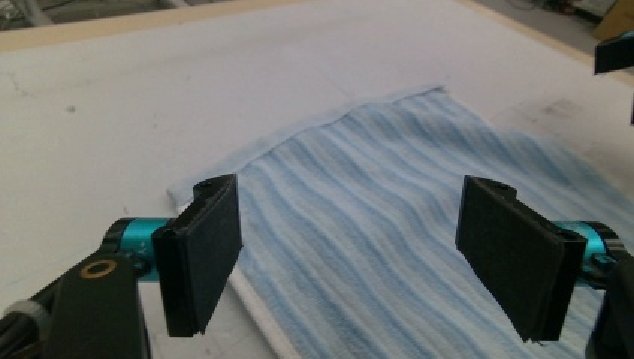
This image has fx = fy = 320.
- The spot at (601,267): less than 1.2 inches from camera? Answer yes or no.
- No.
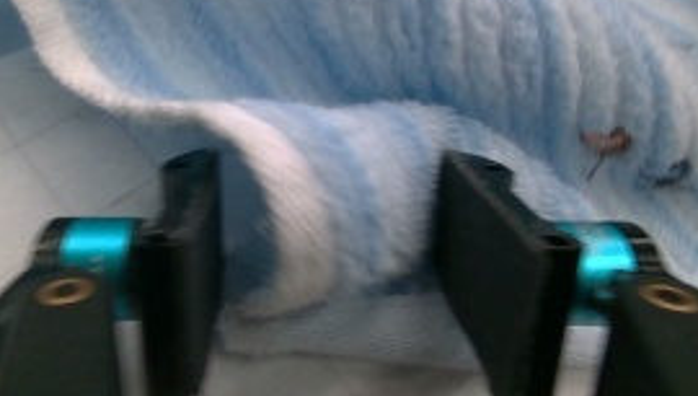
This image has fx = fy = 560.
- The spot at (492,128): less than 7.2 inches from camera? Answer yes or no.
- Yes.
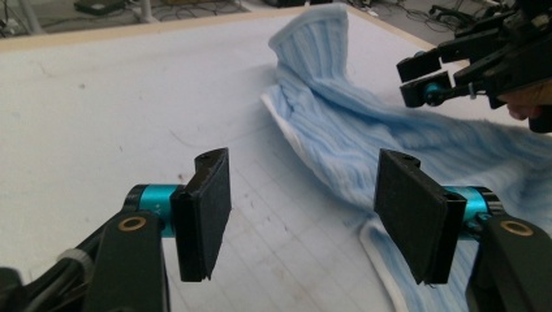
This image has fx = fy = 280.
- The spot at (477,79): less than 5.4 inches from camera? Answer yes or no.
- No.
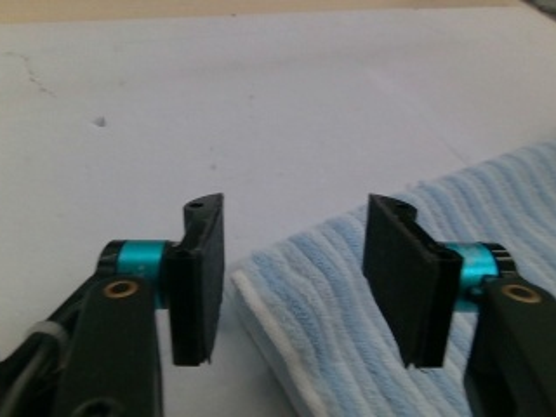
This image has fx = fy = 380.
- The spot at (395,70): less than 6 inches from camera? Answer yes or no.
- No.
